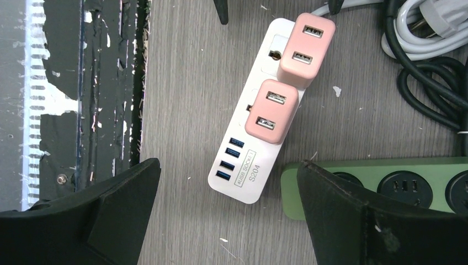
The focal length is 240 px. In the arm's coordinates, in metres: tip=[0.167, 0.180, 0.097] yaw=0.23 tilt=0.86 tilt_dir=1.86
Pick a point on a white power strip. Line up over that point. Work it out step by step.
White power strip: pixel (241, 168)
Going straight down, the gripper lands at: (232, 155)
Gap right in the picture: about 0.007 m
Gap up in the picture: about -0.012 m
Picture right, in the arm's axes = (cos(yaw), sin(yaw)) = (cos(0.23), sin(0.23)) = (0.974, 0.228)
Picture up, in the arm's axes = (-sin(yaw), cos(yaw)) = (-0.228, 0.974)
Move = gap right * picture right + gap up * picture up = 0.007 * (0.974, 0.228) + (-0.012) * (-0.228, 0.974) = (0.010, -0.010) m
Goal = tip + move = (0.167, 0.180) + (0.010, -0.010) = (0.177, 0.170) m
Length of the move = sqrt(0.010^2 + (-0.010)^2) = 0.014 m
Already lined up (within 0.02 m)? 0.014 < 0.02, so yes
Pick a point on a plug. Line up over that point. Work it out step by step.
Plug: pixel (307, 44)
Going straight down, the gripper lands at: (232, 155)
Gap right in the picture: about 0.052 m
Gap up in the picture: about 0.075 m
Picture right, in the arm's axes = (cos(yaw), sin(yaw)) = (cos(0.23), sin(0.23)) = (0.974, 0.228)
Picture up, in the arm's axes = (-sin(yaw), cos(yaw)) = (-0.228, 0.974)
Move = gap right * picture right + gap up * picture up = 0.052 * (0.974, 0.228) + 0.075 * (-0.228, 0.974) = (0.034, 0.085) m
Goal = tip + move = (0.167, 0.180) + (0.034, 0.085) = (0.201, 0.265) m
Length of the move = sqrt(0.034^2 + 0.085^2) = 0.092 m
Already lined up (within 0.02 m)? 0.092 >= 0.02, so no
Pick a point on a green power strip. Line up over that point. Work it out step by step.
Green power strip: pixel (437, 169)
Going straight down, the gripper lands at: (232, 155)
Gap right in the picture: about 0.154 m
Gap up in the picture: about -0.009 m
Picture right, in the arm's axes = (cos(yaw), sin(yaw)) = (cos(0.23), sin(0.23)) = (0.974, 0.228)
Picture up, in the arm's axes = (-sin(yaw), cos(yaw)) = (-0.228, 0.974)
Move = gap right * picture right + gap up * picture up = 0.154 * (0.974, 0.228) + (-0.009) * (-0.228, 0.974) = (0.152, 0.026) m
Goal = tip + move = (0.167, 0.180) + (0.152, 0.026) = (0.319, 0.206) m
Length of the move = sqrt(0.152^2 + 0.026^2) = 0.154 m
Already lined up (within 0.02 m)? 0.154 >= 0.02, so no
